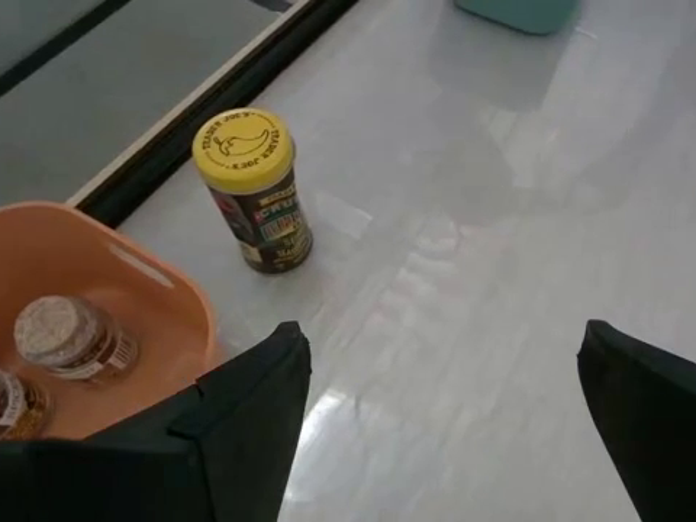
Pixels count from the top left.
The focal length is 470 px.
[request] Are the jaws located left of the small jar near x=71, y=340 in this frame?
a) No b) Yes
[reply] a
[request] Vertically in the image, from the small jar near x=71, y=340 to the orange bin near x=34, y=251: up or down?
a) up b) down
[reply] a
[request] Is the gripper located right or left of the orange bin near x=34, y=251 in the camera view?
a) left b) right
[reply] b
